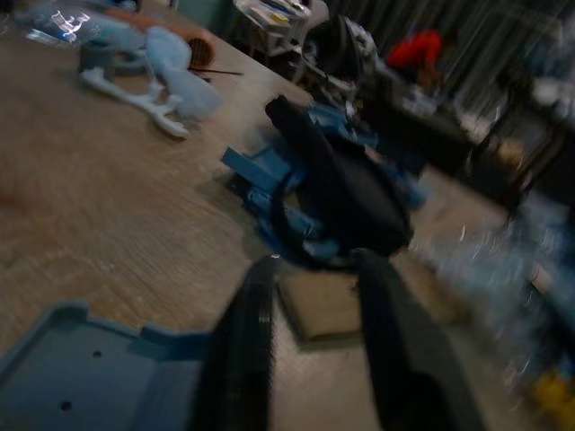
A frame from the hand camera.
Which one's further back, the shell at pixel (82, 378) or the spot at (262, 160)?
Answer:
the spot at (262, 160)
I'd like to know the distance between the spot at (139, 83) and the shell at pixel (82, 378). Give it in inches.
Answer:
11.6 inches
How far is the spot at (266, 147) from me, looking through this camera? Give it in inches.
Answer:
12.6 inches
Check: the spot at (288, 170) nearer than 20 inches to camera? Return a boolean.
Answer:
true
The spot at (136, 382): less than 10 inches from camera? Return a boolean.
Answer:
true
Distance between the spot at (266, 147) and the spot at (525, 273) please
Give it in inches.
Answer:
8.5 inches
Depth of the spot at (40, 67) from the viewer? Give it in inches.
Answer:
11.9 inches
